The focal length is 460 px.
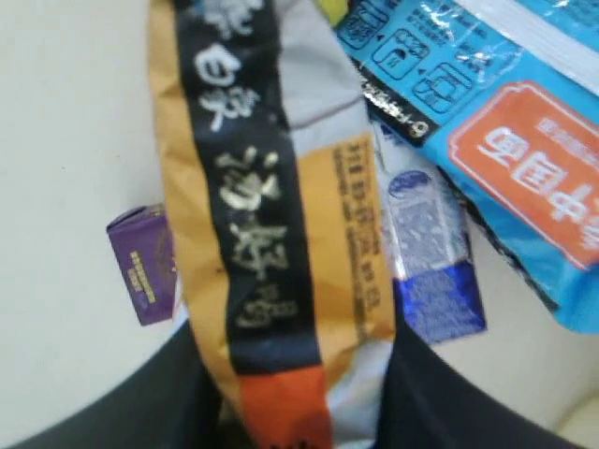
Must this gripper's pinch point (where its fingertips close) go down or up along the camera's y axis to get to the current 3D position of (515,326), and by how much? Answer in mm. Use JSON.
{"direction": "down", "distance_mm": 34}

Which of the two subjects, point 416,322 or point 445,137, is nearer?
point 445,137

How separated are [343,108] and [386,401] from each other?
53mm

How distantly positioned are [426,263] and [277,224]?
13.1 cm

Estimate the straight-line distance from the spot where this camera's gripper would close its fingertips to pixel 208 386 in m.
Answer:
0.035

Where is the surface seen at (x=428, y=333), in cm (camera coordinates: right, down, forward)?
(5.5, 5.4, 19.5)

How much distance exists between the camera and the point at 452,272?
189mm

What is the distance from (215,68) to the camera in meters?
0.065

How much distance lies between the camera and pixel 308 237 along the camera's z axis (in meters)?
0.070

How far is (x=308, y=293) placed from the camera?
0.235 ft

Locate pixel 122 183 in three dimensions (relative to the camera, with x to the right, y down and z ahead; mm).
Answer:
(-86, -11, 227)

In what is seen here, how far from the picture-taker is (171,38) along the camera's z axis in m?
0.065

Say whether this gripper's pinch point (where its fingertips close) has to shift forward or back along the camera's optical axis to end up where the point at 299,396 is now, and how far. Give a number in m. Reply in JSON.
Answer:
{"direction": "back", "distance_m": 0.045}

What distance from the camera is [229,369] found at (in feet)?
0.245

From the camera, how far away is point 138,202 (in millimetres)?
230

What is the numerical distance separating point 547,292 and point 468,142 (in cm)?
6.1

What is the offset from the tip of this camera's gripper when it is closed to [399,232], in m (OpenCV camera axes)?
(0.040, -0.021, 0.061)

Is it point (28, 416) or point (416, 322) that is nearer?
point (416, 322)

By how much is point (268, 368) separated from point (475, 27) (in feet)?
0.478

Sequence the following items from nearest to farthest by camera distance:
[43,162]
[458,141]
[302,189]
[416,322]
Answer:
[302,189]
[458,141]
[416,322]
[43,162]

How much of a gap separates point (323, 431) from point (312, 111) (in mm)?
53

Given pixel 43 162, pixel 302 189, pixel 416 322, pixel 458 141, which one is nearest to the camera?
pixel 302 189

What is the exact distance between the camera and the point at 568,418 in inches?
10.21

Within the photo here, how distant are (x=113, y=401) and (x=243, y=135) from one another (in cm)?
4.6

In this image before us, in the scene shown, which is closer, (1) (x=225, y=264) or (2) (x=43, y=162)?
(1) (x=225, y=264)

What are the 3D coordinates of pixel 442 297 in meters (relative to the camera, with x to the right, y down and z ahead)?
(0.059, 0.038, 0.191)

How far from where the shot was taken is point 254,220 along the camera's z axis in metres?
0.068
